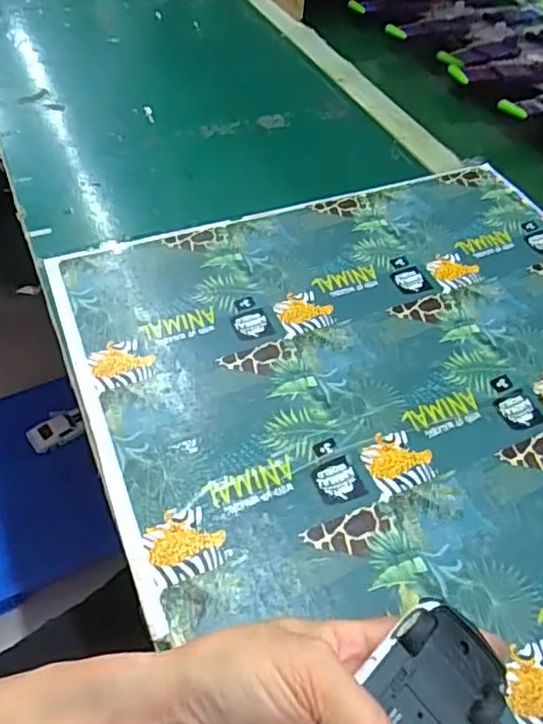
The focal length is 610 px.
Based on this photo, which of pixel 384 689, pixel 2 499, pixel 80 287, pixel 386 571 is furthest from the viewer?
pixel 2 499

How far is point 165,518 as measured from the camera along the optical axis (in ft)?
1.197

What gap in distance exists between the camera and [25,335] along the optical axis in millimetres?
1318

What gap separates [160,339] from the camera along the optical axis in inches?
17.73

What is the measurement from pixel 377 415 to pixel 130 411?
168mm

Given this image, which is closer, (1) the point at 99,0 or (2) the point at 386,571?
(2) the point at 386,571

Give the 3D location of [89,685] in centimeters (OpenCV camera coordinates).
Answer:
(-7.6, 13.4, 26.2)

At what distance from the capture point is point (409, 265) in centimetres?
51.7

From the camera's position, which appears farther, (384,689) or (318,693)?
(384,689)

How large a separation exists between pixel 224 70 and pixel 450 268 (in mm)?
422

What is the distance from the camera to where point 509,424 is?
1.387 feet

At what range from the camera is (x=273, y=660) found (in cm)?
24.1

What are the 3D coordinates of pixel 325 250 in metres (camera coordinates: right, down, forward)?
(0.047, -0.097, 0.521)

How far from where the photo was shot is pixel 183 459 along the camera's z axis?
391mm

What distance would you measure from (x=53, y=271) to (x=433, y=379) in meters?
0.310

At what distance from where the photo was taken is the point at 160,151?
0.600 metres

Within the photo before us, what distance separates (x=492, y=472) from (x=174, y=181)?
392mm

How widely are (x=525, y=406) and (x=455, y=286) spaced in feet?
0.402

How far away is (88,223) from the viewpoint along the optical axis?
54.2 cm

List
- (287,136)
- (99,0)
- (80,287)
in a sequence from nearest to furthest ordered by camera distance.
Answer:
1. (80,287)
2. (287,136)
3. (99,0)

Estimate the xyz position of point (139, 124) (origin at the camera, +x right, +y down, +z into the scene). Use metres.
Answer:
(-0.144, -0.258, 0.646)

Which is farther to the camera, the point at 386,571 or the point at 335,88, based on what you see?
the point at 335,88

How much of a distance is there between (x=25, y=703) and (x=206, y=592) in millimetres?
104
